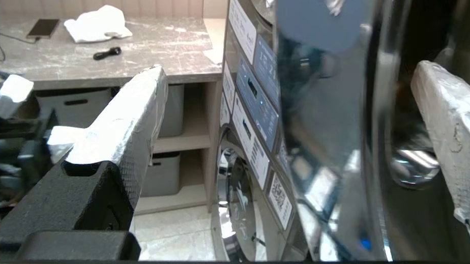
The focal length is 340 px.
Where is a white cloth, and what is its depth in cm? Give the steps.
Pixel: (97, 24)
Edge pixels: (72, 37), (124, 18)
Apparent span = sqrt((124 - 72)**2 + (37 - 18)**2) = 55 px
Real span ~ 20.8 cm
Distance from the camera = focal length * real span / apparent span = 340 * 20.8 / 55 = 128.6 cm
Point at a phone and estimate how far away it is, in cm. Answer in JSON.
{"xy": [41, 28], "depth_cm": 129.4}
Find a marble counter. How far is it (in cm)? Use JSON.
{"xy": [149, 54], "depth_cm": 126.0}
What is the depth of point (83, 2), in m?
1.390
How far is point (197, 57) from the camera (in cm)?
129.4
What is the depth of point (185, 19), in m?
1.525
